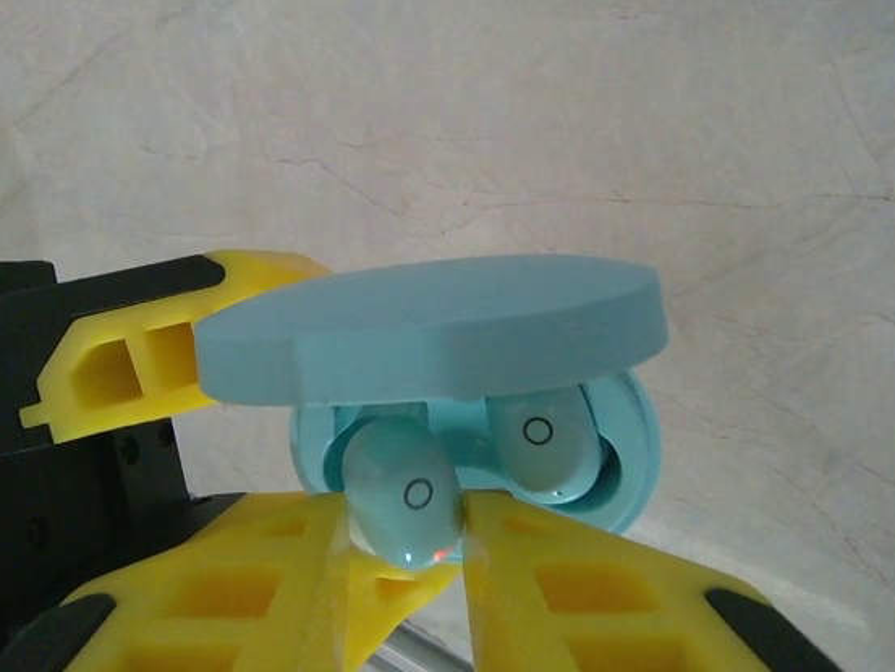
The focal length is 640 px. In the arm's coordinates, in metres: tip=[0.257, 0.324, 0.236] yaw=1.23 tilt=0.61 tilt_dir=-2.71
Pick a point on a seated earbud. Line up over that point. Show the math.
Seated earbud: pixel (539, 438)
Where the gripper would land: (404, 525)
Offset right in the image: about 0.017 m
Offset up in the image: about 0.014 m
Image right, in the arm's axes = (cos(yaw), sin(yaw)) = (cos(1.23), sin(1.23)) = (0.334, 0.942)
Image up, in the arm's axes = (-sin(yaw), cos(yaw)) = (-0.942, 0.334)
Move = offset right * image right + offset up * image up = 0.017 * (0.334, 0.942) + 0.014 * (-0.942, 0.334) = (-0.008, 0.021) m
Target = tip + move = (0.257, 0.324) + (-0.008, 0.021) = (0.249, 0.345) m
Length of the move = sqrt((-0.008)^2 + 0.021^2) = 0.022 m
Already lined up (within 0.02 m)? 0.022 >= 0.02, so no
